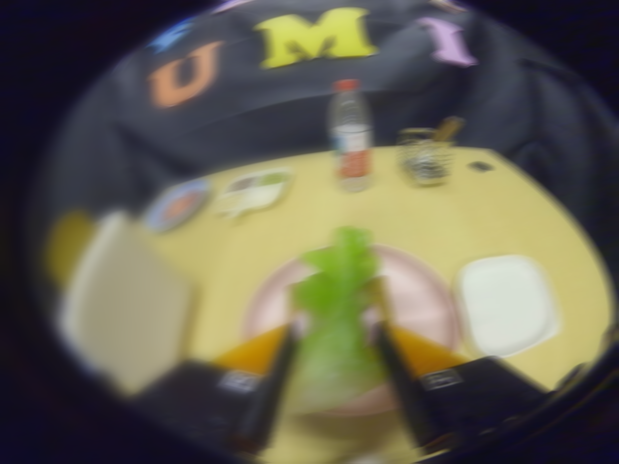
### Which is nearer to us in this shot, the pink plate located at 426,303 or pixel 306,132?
The pink plate located at 426,303

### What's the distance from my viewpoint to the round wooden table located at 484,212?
26.3 cm

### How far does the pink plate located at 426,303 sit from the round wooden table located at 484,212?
23.8 cm

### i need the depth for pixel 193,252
32.8 cm

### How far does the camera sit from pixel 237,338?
19.5 cm

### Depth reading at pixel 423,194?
33.5 cm

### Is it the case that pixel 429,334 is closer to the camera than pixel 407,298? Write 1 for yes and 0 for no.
1

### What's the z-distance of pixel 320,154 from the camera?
57.3 cm

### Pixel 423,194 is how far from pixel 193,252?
43.5 cm

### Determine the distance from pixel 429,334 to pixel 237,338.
20.3 cm

